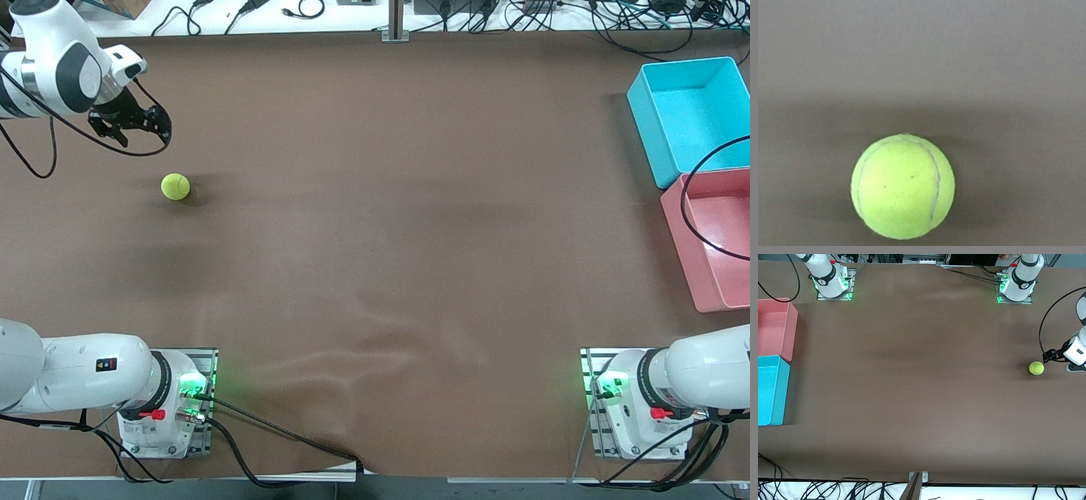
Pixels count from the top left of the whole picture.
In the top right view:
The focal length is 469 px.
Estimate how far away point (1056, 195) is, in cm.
33.5
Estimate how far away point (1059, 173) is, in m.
0.33
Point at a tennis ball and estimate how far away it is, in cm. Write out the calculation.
Position in the image: (903, 186)
Edge pixels: (850, 186), (955, 186)
Size in the image = 955 − 850 = 105 px
Actual size ≈ 6.5 cm
Depth = focal length × actual size ÷ size in the image = 469 × 6.5 ÷ 105 = 29.0 cm
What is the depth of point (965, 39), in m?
0.32
